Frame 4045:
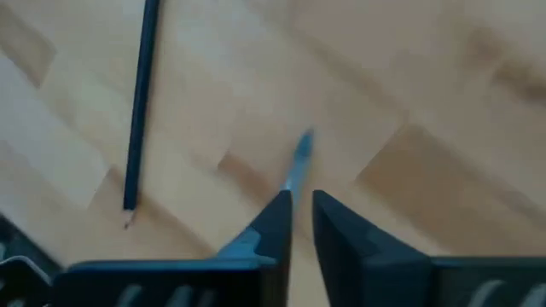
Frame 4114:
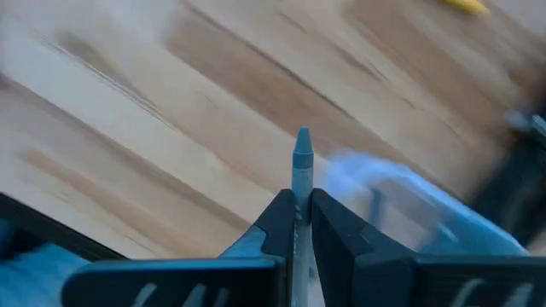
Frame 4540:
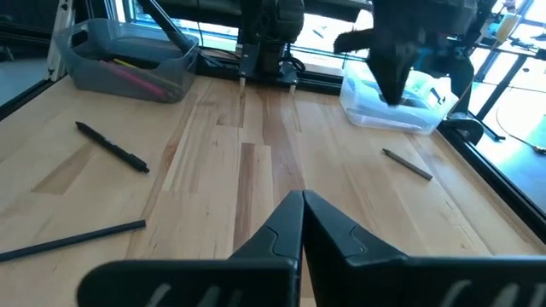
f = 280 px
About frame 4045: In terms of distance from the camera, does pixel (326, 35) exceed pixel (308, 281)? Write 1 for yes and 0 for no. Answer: 0
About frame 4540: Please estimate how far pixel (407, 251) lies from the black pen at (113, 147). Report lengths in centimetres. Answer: 37.7 cm
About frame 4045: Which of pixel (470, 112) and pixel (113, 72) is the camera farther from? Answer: pixel (113, 72)
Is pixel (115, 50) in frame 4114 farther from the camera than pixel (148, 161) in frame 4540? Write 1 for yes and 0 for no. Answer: 0
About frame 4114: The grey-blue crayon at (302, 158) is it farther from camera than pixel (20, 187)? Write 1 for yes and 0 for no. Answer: 0
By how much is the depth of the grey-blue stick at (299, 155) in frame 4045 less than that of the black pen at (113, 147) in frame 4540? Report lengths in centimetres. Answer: 20.1 cm
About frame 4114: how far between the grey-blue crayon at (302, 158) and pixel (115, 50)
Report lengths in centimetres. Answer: 19.8 cm
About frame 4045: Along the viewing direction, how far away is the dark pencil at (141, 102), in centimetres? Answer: 15.9 cm
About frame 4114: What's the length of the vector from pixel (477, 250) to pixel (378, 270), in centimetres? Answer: 29.8 cm
